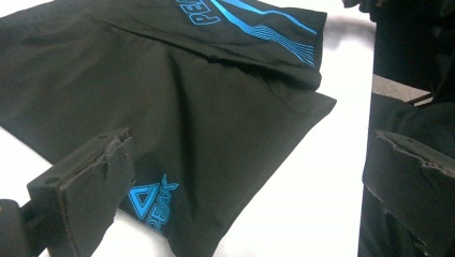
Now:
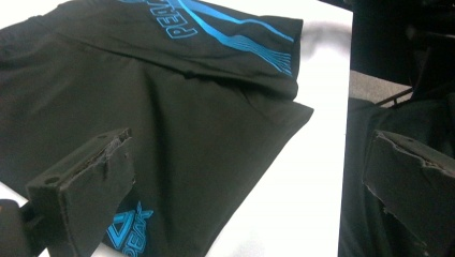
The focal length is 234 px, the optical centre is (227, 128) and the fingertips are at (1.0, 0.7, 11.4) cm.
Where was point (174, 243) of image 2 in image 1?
[197, 217]
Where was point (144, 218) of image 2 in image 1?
[169, 191]
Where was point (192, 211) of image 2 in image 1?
[215, 189]
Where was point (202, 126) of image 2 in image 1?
[224, 110]
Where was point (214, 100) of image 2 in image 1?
[236, 85]
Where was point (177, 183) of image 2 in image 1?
[200, 162]
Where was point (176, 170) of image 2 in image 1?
[200, 149]
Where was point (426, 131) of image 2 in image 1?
[454, 130]
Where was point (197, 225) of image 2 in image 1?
[221, 202]
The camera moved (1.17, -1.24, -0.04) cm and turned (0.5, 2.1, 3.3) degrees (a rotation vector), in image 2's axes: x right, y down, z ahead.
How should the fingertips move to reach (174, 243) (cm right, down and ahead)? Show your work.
Match in image 1: (197, 217)
Lens distortion: small
With the camera's turn undone = (197, 217) rotated by (-0.5, -2.1, -3.3) degrees = (193, 222)
Parallax in y = 222 - 243 = -21 px
Pixels from centre = 222 - 128 = 94 px
Depth = (focal length * move down - pixels from centre * move ahead) / parallax = (234 * (-1.24) - 94 * (-0.04)) / (-21) = (-290.16 - (-3.76)) / (-21) = -286.4 / (-21) = 13.6 cm
Right of the camera = (x - centre x) * depth / focal length = (174 - 227) * 13.6 / 234 = -3.1 cm
Down from the camera = (y - centre y) * depth / focal length = (243 - 128) * 13.6 / 234 = 6.7 cm
Offset = (right, down, depth) - fingertips = (-3.1, 6.7, 13.6) - (1.0, 0.7, 11.4) = (-4.1, 6.0, 2.2) cm
Between the fingers? no
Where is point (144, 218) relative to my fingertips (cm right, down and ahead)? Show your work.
Match in image 1: (169, 191)
Lens distortion: small
With the camera's turn undone = (169, 191) rotated by (-0.5, -2.1, -3.3) degrees = (164, 197)
Parallax in y = 197 - 218 = -21 px
Pixels from centre = 197 - 128 = 69 px
Depth = (focal length * move down - pixels from centre * move ahead) / parallax = (234 * (-1.24) - 69 * (-0.04)) / (-21) = (-290.16 - (-2.76)) / (-21) = -287.4 / (-21) = 13.7 cm
Right of the camera = (x - centre x) * depth / focal length = (144 - 227) * 13.7 / 234 = -4.9 cm
Down from the camera = (y - centre y) * depth / focal length = (218 - 128) * 13.7 / 234 = 5.3 cm
Offset = (right, down, depth) - fingertips = (-4.9, 5.3, 13.7) - (1.0, 0.7, 11.4) = (-5.9, 4.6, 2.3) cm
Between the fingers? no
